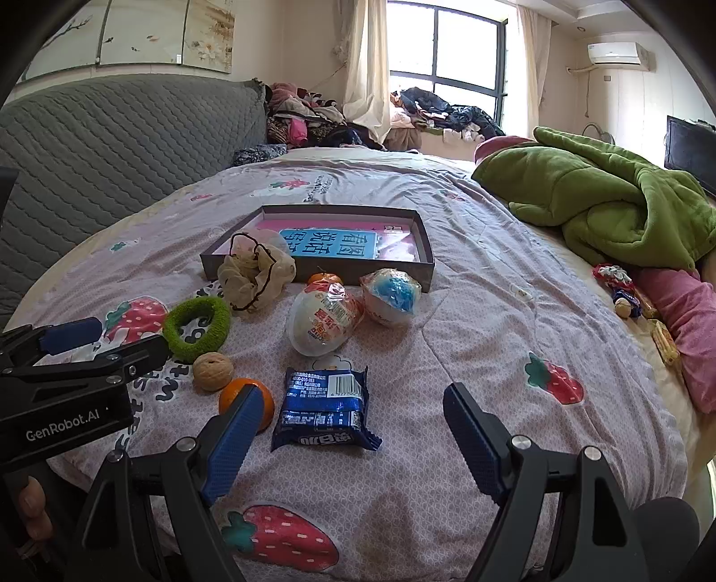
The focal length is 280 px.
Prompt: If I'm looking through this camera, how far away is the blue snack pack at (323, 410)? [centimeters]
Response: About 16.7 centimeters.

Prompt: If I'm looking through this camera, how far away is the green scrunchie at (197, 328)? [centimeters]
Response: About 24.9 centimeters.

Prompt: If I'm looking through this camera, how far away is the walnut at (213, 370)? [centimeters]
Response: About 19.2 centimeters.

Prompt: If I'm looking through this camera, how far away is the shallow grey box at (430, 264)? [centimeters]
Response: About 30.2 centimeters.

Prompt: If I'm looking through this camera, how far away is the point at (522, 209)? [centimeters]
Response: About 60.3 centimeters.

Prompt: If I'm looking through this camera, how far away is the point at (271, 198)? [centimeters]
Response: About 61.4 centimeters.

